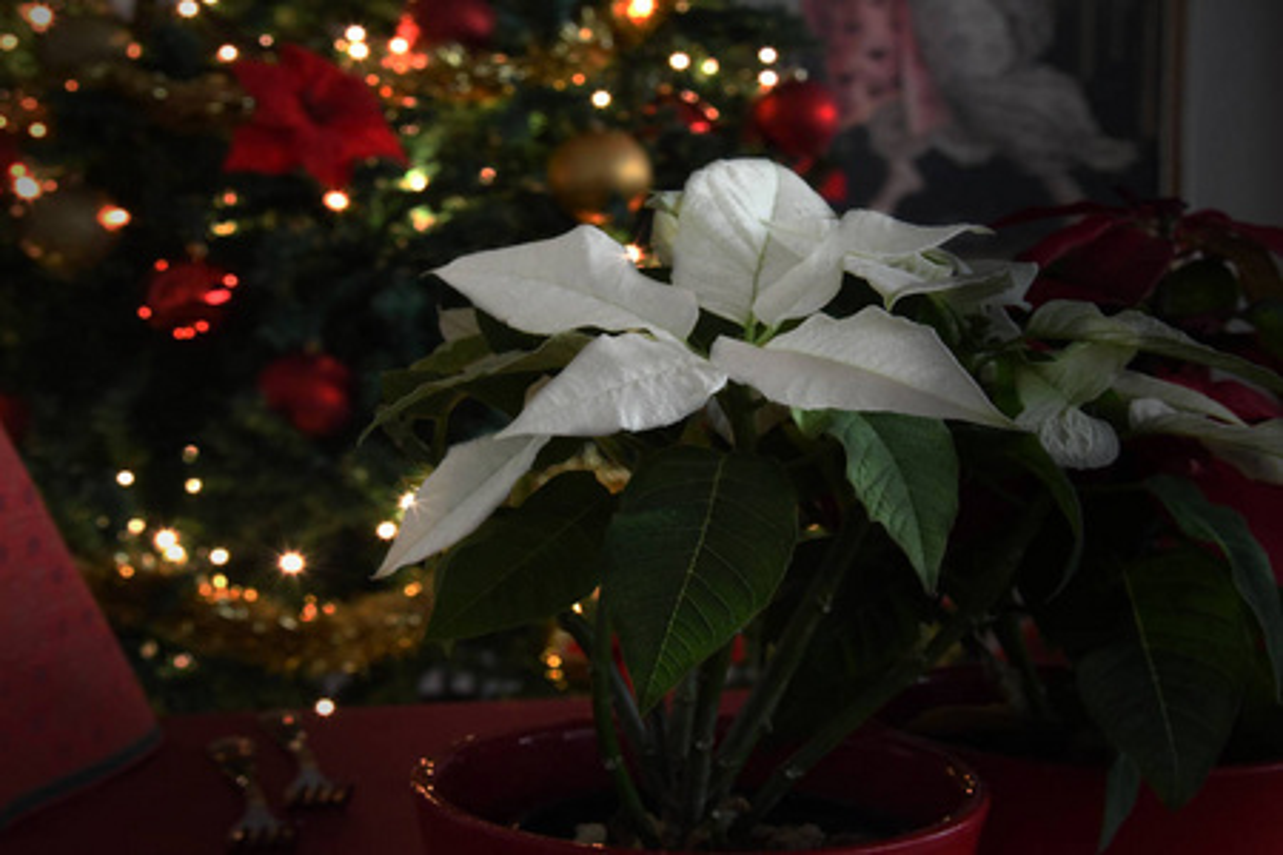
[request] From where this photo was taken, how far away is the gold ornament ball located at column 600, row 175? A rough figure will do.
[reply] 135 centimetres
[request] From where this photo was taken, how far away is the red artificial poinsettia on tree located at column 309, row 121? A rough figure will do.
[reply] 132 centimetres
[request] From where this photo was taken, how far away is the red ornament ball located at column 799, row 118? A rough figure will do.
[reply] 147 centimetres
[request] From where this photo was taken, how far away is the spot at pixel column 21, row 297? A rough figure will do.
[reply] 150 centimetres
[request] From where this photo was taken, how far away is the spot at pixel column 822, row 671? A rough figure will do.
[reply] 55 centimetres
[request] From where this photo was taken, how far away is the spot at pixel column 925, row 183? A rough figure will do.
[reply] 197 centimetres
